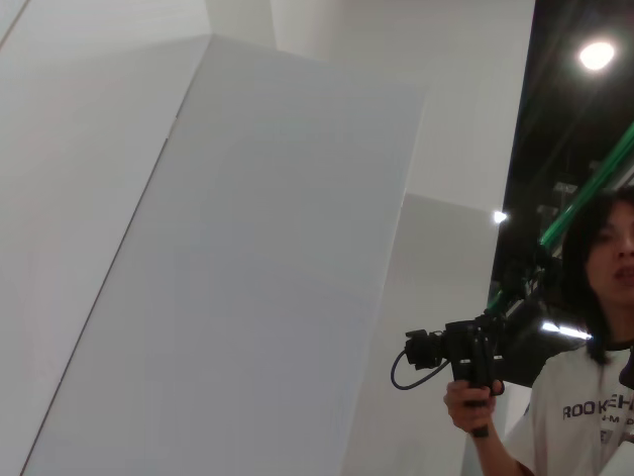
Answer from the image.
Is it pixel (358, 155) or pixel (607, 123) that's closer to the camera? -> pixel (358, 155)
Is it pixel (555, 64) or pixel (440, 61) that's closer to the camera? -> pixel (440, 61)
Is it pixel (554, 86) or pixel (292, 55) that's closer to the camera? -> pixel (292, 55)
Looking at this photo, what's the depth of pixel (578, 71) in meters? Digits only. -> 3.94
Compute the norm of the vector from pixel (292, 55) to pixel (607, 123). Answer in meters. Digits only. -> 3.78
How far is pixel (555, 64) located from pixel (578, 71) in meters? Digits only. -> 0.15
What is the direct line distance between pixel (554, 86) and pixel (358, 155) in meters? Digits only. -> 3.59
